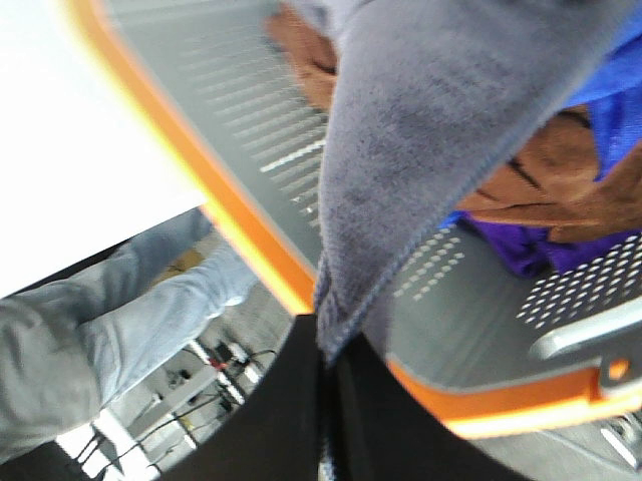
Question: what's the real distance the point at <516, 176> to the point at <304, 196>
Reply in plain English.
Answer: From the point at <516, 176> to the point at <304, 196> it is 14.3 cm.

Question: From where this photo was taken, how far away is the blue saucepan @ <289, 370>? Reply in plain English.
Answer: This photo doesn't show any blue saucepan.

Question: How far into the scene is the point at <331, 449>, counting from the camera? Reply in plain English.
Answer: Along the camera's viewing axis, the point at <331, 449> is 10.5 cm out.

